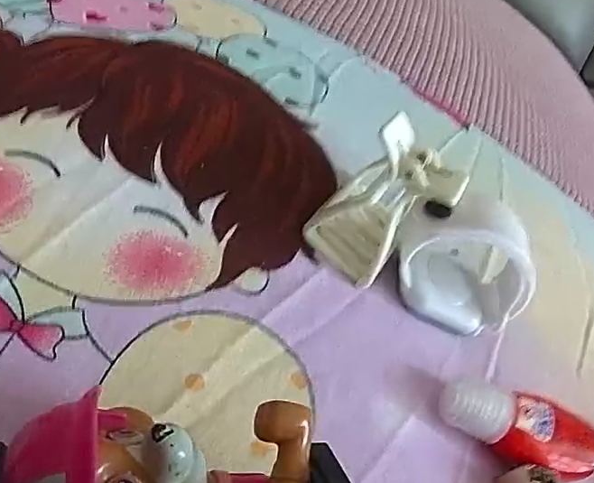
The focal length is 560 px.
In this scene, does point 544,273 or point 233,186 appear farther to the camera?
point 544,273

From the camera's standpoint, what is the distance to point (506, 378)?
0.205 metres

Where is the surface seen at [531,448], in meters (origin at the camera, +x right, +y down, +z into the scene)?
(0.086, 0.067, 0.173)

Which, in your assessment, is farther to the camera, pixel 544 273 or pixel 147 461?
pixel 544 273

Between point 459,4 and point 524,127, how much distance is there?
8.01 inches

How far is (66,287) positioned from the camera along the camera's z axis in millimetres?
146

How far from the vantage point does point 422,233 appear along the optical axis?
7.19 inches

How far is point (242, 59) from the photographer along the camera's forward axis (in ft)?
0.853

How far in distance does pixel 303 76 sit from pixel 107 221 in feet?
0.490

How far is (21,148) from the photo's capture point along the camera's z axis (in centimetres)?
16.6

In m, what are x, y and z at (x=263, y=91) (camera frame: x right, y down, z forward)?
(-0.013, -0.068, 0.246)

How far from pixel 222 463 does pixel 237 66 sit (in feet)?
0.601

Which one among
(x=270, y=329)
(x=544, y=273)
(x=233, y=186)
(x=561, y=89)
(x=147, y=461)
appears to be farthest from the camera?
(x=561, y=89)

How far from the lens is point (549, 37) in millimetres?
812

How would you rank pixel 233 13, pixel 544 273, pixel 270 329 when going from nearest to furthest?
pixel 270 329 → pixel 544 273 → pixel 233 13

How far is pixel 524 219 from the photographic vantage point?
0.940 feet

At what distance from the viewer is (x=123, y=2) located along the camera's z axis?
0.255 m

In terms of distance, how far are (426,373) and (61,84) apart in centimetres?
17.1

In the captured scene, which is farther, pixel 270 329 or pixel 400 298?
pixel 400 298

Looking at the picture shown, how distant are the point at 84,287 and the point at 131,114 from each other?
7.9 centimetres

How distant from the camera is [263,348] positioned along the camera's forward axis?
16.2cm

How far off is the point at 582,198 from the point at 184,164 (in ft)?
1.114

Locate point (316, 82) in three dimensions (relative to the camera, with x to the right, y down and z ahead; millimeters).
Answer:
(13, -81, 276)
